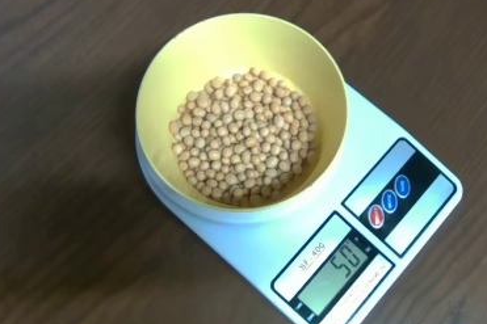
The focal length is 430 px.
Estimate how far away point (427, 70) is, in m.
0.342
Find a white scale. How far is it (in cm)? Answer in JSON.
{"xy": [323, 257], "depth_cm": 28.5}
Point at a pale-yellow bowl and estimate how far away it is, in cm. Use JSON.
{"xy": [232, 42], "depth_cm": 26.8}
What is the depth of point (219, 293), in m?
0.297
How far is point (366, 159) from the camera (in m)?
0.301
